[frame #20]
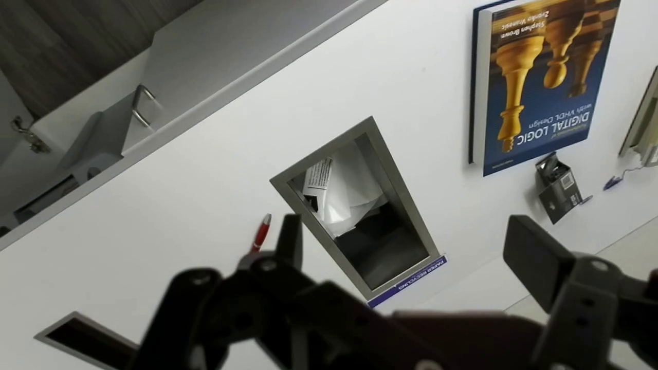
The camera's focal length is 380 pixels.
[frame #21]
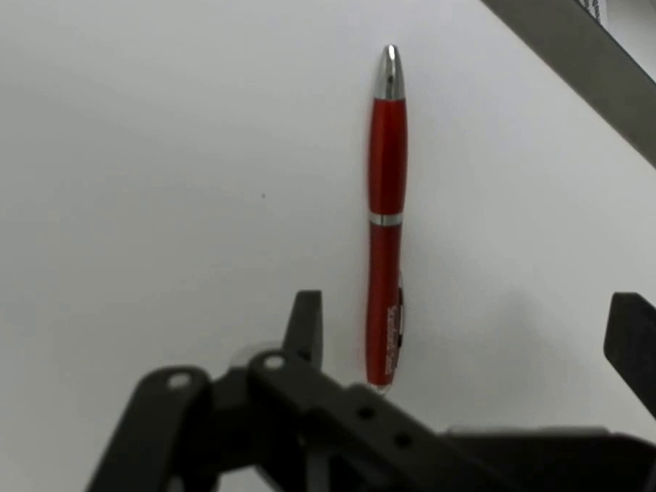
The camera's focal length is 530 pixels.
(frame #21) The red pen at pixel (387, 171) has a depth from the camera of 17.3cm.
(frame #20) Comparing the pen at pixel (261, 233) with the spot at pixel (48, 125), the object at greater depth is the spot at pixel (48, 125).
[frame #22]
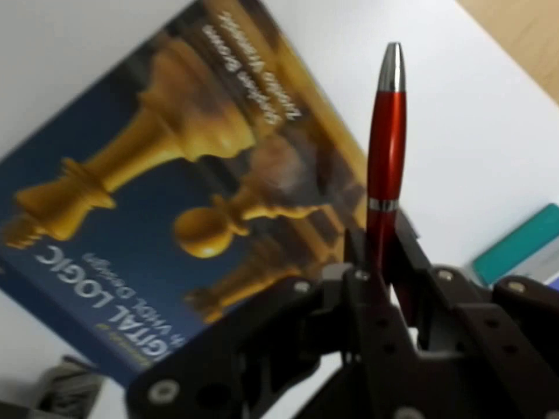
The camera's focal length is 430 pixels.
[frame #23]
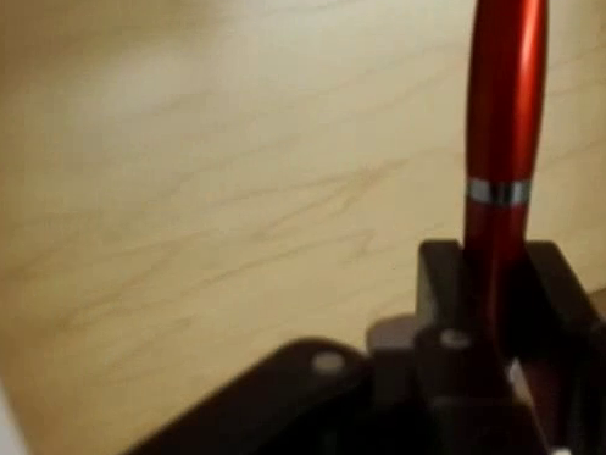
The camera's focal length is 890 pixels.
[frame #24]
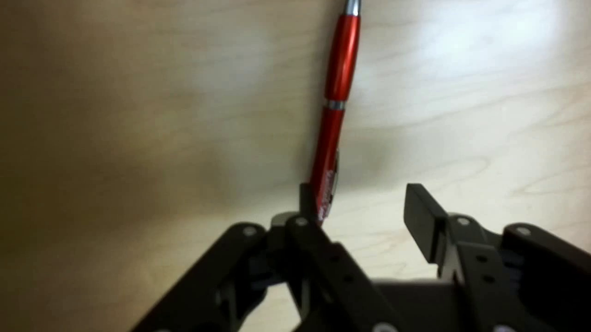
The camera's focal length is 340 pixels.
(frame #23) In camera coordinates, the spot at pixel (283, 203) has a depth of 35.3cm.
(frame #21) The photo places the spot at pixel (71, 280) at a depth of 19.1cm.
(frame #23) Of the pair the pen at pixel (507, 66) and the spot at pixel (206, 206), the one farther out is the spot at pixel (206, 206).
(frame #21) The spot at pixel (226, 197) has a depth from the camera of 18.2cm.
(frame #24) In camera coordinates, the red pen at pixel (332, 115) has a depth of 16.9cm.
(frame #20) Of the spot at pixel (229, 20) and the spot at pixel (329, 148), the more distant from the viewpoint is the spot at pixel (229, 20).
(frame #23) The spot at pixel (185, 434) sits 10.6cm from the camera.
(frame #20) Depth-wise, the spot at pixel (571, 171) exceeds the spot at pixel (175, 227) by 14.4cm.
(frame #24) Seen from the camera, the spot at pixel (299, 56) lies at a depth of 16.6cm.
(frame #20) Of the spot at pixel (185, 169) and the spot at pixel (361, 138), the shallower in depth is the spot at pixel (185, 169).
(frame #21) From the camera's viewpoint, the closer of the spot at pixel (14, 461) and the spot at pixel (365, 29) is the spot at pixel (365, 29).
